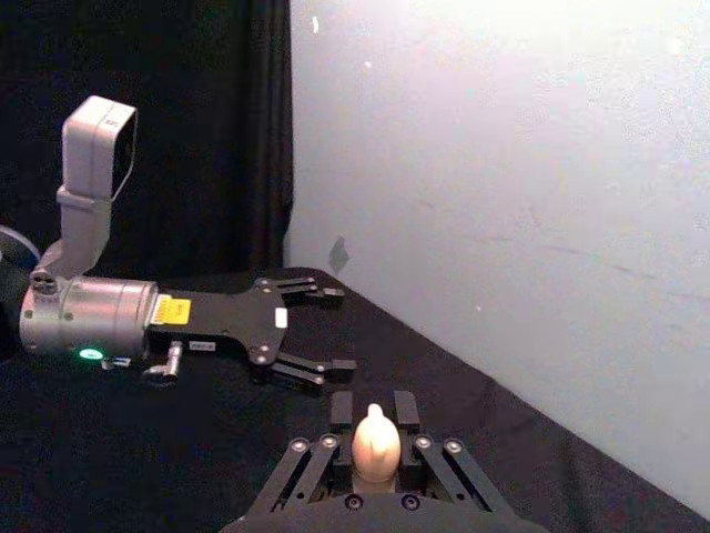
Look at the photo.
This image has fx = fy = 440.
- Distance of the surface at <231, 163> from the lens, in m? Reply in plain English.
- Along the camera's viewing axis, the surface at <231, 163> is 0.926 m out.
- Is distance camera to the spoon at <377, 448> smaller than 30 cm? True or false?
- true
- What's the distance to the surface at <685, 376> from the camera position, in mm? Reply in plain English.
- The camera sees the surface at <685, 376> at a depth of 361 mm.
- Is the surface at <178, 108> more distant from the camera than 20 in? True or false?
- true
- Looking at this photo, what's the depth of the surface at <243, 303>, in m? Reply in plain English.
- In camera coordinates, the surface at <243, 303> has a depth of 0.339 m.
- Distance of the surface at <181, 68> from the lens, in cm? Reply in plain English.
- The surface at <181, 68> appears at a camera distance of 82.4 cm.
